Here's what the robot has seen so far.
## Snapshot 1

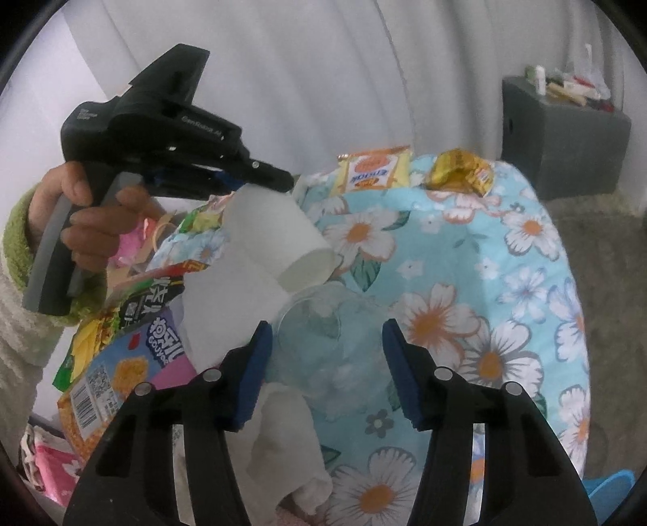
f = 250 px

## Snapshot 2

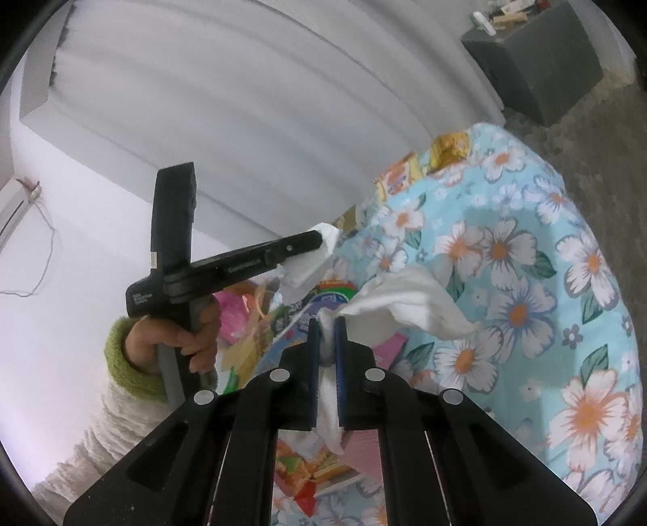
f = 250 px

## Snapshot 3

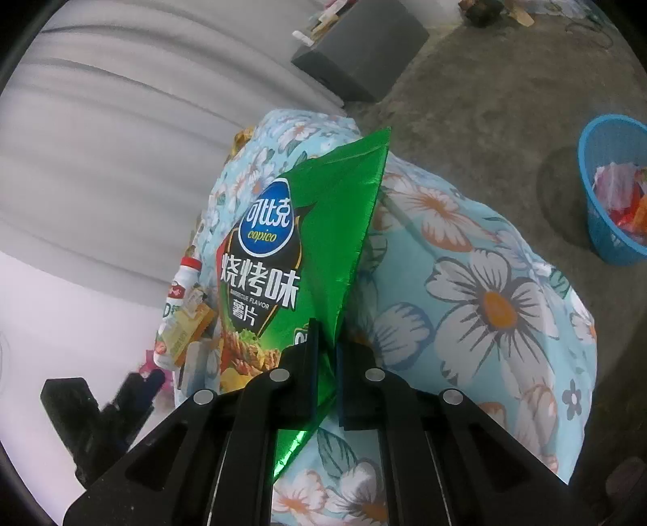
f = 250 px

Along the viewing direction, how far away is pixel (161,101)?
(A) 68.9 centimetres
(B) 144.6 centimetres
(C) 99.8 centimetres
A
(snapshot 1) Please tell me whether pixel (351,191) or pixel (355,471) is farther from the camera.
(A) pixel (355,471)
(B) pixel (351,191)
B
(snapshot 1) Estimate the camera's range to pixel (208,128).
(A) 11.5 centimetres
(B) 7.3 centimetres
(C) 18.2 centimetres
A
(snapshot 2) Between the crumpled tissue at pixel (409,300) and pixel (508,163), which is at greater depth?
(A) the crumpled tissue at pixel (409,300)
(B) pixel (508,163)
B
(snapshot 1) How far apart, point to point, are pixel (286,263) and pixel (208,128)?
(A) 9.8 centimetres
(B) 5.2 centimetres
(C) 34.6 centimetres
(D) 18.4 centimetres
A
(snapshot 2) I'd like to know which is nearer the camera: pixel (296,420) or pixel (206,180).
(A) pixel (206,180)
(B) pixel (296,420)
B
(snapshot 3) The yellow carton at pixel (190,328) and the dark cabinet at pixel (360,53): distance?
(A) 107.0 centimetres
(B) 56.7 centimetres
A
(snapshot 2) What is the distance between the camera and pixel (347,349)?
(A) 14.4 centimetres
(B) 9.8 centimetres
B
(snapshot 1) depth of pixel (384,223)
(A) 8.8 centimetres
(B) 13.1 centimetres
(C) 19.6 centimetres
C
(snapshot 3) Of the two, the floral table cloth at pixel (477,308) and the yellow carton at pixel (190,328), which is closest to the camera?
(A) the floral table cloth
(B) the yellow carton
A
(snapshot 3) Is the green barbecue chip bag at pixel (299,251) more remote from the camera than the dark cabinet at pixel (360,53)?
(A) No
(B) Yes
A
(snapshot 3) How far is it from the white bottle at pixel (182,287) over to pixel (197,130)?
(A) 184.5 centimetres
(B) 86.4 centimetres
B
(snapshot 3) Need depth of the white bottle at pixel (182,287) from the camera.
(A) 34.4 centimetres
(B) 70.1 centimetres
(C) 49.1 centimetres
A
